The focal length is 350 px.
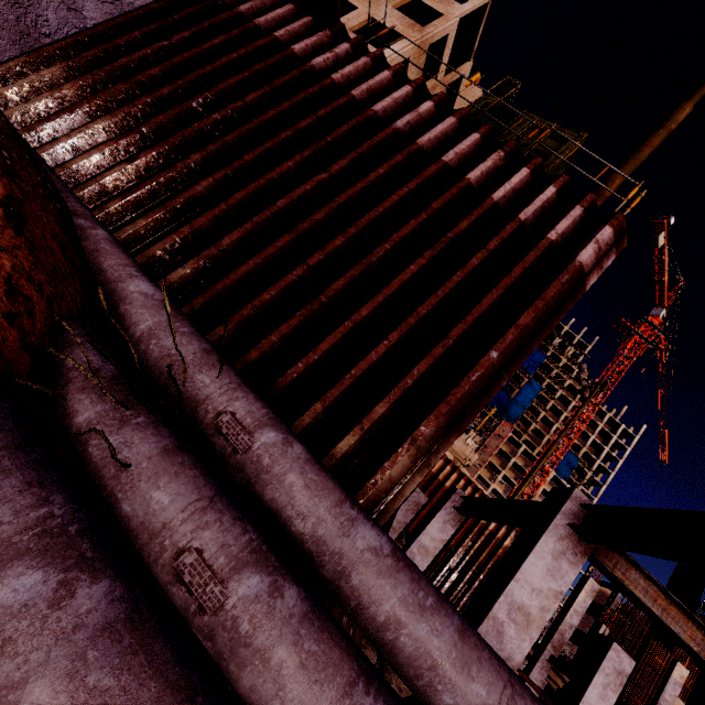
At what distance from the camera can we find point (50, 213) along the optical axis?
339cm

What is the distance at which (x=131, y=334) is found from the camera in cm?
344

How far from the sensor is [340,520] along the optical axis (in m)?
2.94

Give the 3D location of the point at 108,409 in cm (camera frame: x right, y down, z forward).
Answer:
(-179, 42, 258)

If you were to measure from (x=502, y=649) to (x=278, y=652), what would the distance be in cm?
375

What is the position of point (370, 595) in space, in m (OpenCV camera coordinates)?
(0.14, 1.90, 2.75)

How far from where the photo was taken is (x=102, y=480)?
7.96ft

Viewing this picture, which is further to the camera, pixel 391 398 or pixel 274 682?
pixel 391 398

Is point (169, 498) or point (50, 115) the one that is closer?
point (169, 498)

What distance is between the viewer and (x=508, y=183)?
5.37 metres

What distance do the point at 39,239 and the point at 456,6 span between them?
3207 centimetres

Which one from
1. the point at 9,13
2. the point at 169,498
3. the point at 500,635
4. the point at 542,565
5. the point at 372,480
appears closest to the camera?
the point at 9,13

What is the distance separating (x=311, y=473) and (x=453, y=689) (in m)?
1.85

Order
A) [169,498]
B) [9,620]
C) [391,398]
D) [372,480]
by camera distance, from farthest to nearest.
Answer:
[391,398] → [372,480] → [169,498] → [9,620]

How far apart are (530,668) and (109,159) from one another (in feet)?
80.3

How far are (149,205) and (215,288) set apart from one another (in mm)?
1807

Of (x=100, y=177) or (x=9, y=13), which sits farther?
(x=100, y=177)

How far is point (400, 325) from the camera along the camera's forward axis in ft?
14.4

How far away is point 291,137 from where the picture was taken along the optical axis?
18.0 ft

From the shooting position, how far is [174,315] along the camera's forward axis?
360cm

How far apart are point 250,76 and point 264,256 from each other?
3.65m

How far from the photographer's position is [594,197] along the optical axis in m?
5.37

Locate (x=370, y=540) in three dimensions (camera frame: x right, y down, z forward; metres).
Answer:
(0.15, 1.57, 2.94)
